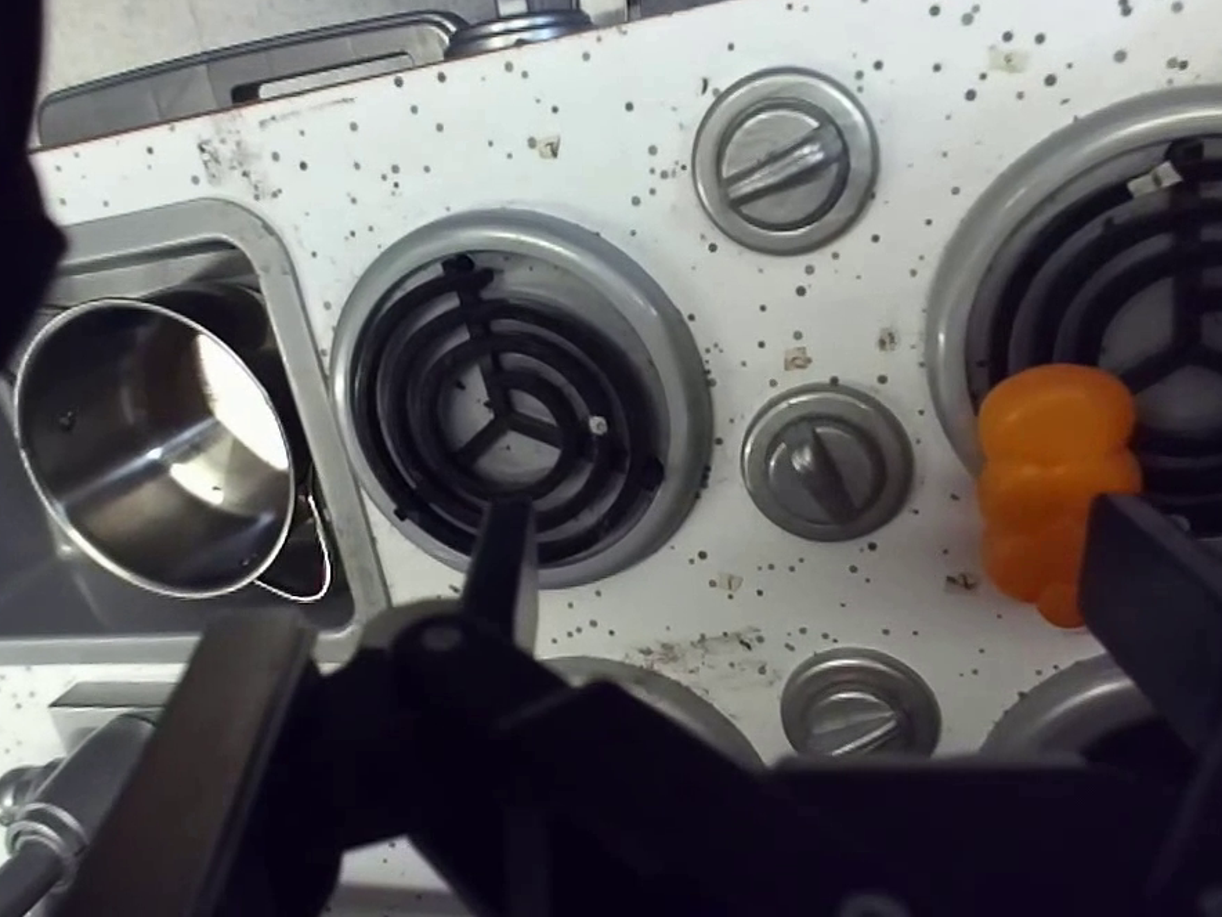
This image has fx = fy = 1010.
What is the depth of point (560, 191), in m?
0.341
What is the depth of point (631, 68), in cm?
32.1
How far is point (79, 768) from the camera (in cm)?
45.3
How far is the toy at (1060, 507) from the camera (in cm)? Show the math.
True size ~ 7.7 cm
Endpoints: (1060, 364), (1060, 627)
Size in pixels = 627 - 364 = 263 px
Distance from the camera = focal length * true size / size in pixels = 1010 * 7.7 / 263 = 29.6 cm
